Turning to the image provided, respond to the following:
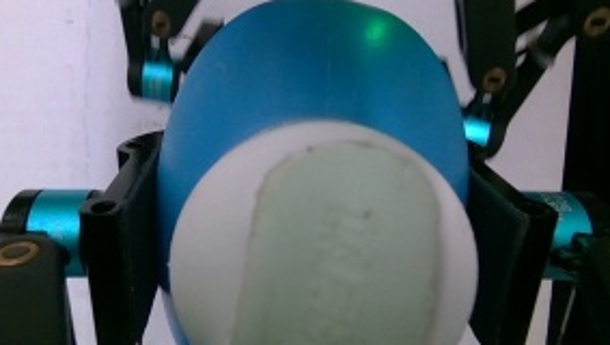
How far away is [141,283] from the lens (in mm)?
81

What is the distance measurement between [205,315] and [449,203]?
37mm

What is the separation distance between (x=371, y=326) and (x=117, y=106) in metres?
0.267

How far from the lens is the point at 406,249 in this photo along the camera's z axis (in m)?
0.064

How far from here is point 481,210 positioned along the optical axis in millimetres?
90

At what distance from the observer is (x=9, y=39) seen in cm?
28.1

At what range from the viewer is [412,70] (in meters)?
0.082

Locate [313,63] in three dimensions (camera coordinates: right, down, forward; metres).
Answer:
(0.001, -0.018, 0.077)

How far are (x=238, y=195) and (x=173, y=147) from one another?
0.025 m

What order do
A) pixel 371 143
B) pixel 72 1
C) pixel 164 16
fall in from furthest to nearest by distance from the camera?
pixel 72 1 > pixel 164 16 > pixel 371 143

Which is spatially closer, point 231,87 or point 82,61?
point 231,87

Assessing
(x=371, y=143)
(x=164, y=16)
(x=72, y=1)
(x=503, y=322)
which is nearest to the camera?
(x=371, y=143)

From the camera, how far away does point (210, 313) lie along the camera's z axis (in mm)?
64

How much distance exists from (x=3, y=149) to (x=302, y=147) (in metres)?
0.301

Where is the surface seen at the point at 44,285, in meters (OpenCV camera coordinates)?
(-0.036, 0.016, 0.061)

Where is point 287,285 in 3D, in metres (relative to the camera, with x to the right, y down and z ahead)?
(-0.002, 0.015, 0.063)

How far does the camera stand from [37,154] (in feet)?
0.951

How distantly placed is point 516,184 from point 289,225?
0.279 m

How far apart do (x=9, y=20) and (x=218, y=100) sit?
0.281 meters

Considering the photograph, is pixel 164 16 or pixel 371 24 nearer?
pixel 371 24

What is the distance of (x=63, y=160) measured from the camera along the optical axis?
0.955 feet

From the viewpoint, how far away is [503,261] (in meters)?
0.084

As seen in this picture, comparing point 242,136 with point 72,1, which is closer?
point 242,136
